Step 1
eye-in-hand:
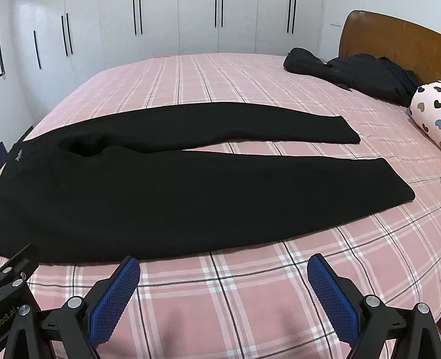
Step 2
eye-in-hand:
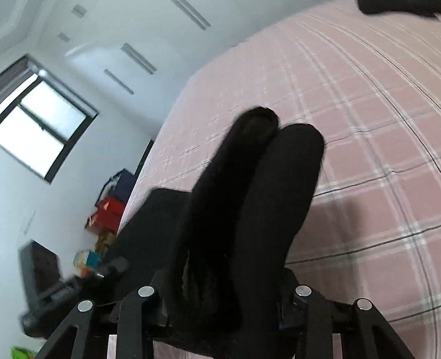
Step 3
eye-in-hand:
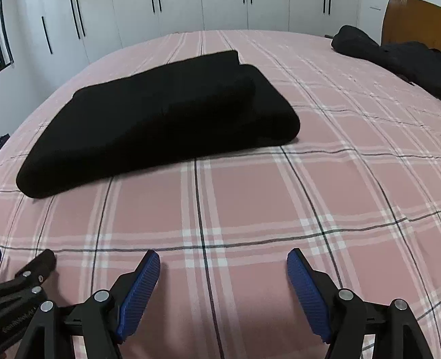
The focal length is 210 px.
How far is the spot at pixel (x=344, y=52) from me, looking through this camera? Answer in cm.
55.6 centimeters
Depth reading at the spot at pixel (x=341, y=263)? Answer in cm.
11.1 centimeters
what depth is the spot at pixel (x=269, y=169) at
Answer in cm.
17.2 centimeters
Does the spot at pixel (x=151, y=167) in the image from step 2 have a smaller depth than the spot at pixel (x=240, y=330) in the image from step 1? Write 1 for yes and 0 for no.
0
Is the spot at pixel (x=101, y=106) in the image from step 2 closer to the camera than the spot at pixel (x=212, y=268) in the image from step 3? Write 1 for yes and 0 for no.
0
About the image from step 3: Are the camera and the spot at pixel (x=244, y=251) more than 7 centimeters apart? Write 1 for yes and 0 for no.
1
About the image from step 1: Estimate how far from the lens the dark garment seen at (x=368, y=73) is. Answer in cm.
74.0 centimeters
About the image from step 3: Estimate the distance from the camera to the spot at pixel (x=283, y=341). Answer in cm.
8.3 centimeters
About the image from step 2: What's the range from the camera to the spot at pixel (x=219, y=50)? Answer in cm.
178.8 centimeters
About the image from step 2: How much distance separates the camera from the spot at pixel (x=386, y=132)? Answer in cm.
22.0 centimeters
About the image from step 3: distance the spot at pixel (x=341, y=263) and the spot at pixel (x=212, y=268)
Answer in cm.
8.6 centimeters
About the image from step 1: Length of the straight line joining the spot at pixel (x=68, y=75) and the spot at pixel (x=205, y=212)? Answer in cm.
239.4 centimeters
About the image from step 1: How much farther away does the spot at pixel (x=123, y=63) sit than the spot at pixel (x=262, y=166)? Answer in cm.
140.0 centimeters
